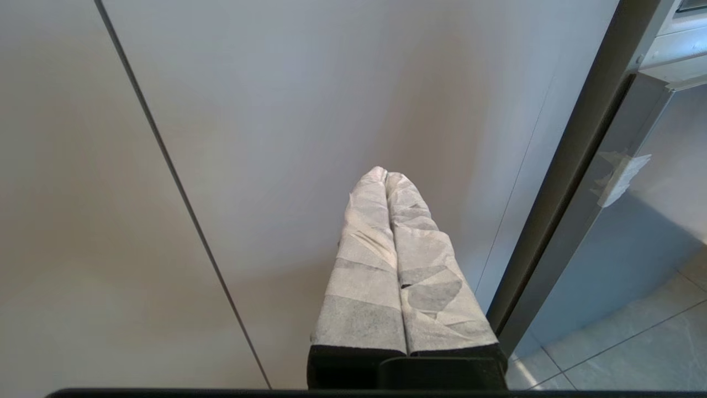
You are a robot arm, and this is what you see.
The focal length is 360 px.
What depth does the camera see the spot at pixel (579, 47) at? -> It's roughly 43.2 centimeters from the lens.
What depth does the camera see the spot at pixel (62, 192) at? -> It's roughly 29.4 centimeters from the lens.
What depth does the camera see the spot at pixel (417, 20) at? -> It's roughly 32.2 centimeters from the lens.
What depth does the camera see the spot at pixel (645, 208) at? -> It's roughly 59.3 centimeters from the lens.
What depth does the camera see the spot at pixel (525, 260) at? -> It's roughly 73.2 centimeters from the lens.
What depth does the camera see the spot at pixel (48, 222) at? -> It's roughly 30.5 centimeters from the lens.
